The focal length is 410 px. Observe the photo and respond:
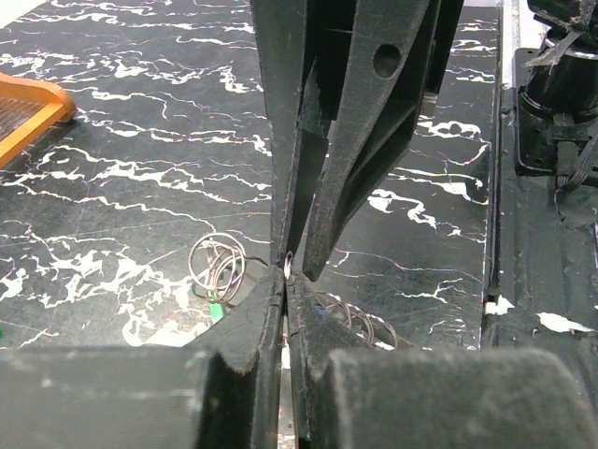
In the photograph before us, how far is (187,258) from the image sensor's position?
293 mm

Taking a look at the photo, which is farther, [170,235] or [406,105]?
[170,235]

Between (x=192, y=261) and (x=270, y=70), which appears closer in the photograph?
(x=270, y=70)

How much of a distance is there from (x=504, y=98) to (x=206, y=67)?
0.325 meters

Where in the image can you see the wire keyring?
(287,267)

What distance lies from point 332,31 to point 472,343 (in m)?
0.193

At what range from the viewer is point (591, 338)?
0.779ft

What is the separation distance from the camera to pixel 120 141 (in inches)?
15.45

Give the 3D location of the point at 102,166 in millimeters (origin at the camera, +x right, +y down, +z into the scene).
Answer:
(-182, -53, 369)

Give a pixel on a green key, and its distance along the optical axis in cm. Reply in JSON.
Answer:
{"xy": [215, 307], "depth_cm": 26.5}

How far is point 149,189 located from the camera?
1.129 ft

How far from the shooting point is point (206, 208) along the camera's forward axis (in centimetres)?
32.5

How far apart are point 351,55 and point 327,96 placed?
0.020 metres

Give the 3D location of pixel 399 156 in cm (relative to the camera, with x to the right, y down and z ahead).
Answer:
(4.3, -2.9, 17.3)

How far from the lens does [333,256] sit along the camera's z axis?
0.936 feet

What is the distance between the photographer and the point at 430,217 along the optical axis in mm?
303

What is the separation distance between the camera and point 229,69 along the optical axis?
47.0 cm

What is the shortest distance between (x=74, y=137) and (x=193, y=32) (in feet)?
0.779

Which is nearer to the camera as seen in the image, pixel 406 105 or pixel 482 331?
pixel 406 105
